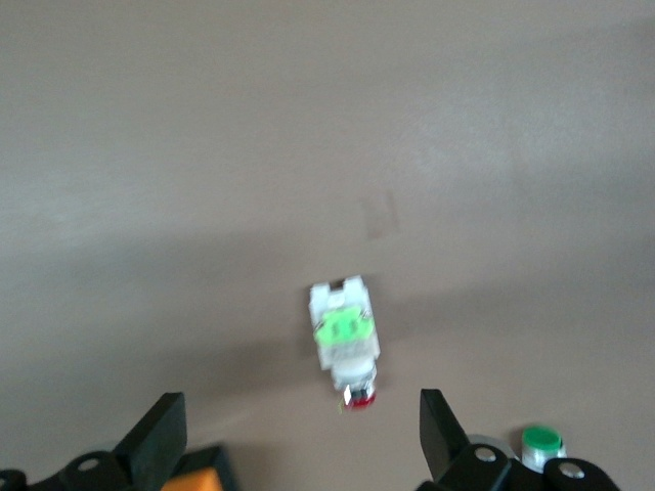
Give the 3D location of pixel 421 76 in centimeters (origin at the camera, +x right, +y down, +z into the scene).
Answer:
(5.8, -11.2, 25.5)

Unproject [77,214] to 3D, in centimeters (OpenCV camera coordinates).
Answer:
(-16.7, -2.4, 26.0)

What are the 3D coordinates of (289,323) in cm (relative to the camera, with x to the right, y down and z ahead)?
(-2.9, 5.1, 27.4)

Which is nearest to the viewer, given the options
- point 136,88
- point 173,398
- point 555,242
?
point 173,398

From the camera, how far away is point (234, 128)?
0.255m

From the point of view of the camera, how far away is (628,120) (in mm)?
263

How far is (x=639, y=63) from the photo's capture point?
10.17 inches

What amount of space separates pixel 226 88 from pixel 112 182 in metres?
0.097

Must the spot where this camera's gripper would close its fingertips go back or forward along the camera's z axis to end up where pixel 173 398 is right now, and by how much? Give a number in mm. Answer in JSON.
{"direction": "back", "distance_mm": 22}

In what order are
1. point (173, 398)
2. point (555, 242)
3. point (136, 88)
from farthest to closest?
1. point (555, 242)
2. point (136, 88)
3. point (173, 398)

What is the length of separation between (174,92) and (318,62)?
3.70 inches

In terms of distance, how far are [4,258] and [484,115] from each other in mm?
332

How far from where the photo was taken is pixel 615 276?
0.277m

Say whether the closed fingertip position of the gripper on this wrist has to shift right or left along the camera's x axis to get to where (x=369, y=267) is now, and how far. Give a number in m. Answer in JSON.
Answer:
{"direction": "right", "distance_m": 0.037}

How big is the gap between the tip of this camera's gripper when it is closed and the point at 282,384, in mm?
122

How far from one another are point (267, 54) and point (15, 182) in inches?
7.22

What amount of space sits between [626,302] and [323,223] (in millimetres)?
222

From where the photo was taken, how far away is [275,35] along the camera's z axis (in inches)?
9.80

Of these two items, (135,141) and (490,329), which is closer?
(135,141)

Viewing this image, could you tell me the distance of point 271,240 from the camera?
266 millimetres

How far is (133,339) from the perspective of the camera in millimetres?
272

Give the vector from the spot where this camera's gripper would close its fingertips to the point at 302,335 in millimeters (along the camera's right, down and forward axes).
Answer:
(-9, -3, 111)

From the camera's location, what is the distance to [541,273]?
27.5 cm

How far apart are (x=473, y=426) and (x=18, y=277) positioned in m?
0.333

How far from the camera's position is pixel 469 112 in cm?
25.9

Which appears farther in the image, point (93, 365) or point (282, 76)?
point (93, 365)

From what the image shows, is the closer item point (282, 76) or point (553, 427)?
point (282, 76)
